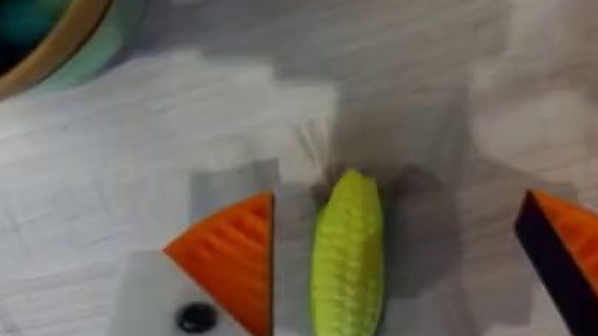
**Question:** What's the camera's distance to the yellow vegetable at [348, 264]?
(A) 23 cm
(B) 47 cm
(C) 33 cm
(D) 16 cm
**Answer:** (A)

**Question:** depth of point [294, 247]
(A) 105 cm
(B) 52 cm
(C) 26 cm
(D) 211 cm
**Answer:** (C)

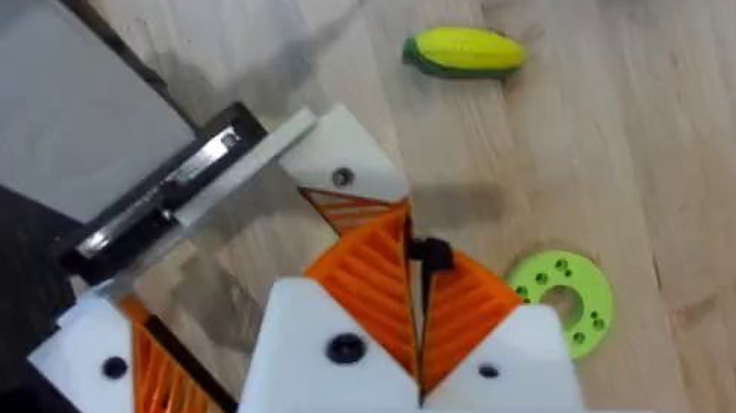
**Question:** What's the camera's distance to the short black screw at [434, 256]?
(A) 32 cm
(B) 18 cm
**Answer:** (B)

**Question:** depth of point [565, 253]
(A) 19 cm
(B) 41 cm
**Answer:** (B)

